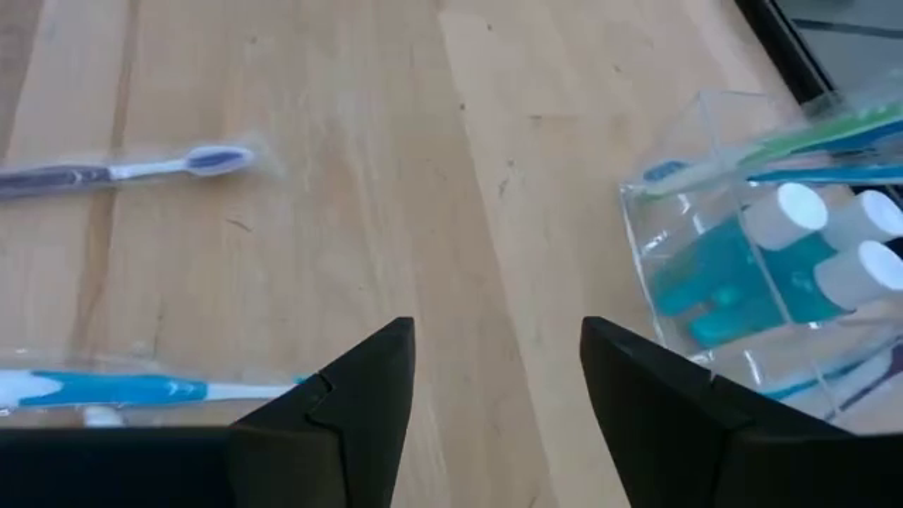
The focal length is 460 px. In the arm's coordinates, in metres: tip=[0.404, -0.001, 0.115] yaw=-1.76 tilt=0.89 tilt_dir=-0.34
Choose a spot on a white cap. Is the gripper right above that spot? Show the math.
White cap: at (861, 275)
Where the gripper would land: (431, 418)
Gap right in the picture ≈ 0.156 m
Gap up in the picture ≈ 0.042 m
Picture right, in the arm's axes = (cos(yaw), sin(yaw)) = (cos(-1.76), sin(-1.76)) = (-0.188, -0.982)
Picture up, in the arm's axes = (-sin(yaw), cos(yaw)) = (0.982, -0.188)
Move = gap right × picture right + gap up × picture up = 0.156 × (-0.188, -0.982) + 0.042 × (0.982, -0.188) = (0.012, -0.161) m
New position = tip + move = (0.404, -0.001) + (0.012, -0.161) = (0.416, -0.162) m
Length of the move = √(0.012² + (-0.161)²) = 0.161 m
Lined up (within 0.02 m)? 0.161 ≥ 0.02, so no
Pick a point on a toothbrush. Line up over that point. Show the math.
Toothbrush: at (33, 388)
Where the gripper would land: (431, 418)
Gap right in the picture ≈ -0.161 m
Gap up in the picture ≈ 0.004 m
Picture right, in the arm's axes = (cos(yaw), sin(yaw)) = (cos(-1.76), sin(-1.76)) = (-0.188, -0.982)
Picture up, in the arm's axes = (-sin(yaw), cos(yaw)) = (0.982, -0.188)
Move = gap right × picture right + gap up × picture up = -0.161 × (-0.188, -0.982) + 0.004 × (0.982, -0.188) = (0.034, 0.157) m
New position = tip + move = (0.404, -0.001) + (0.034, 0.157) = (0.438, 0.156) m
Length of the move = √(0.034² + 0.157²) = 0.161 m
Lined up already (within 0.02 m)? 0.161 ≥ 0.02, so no
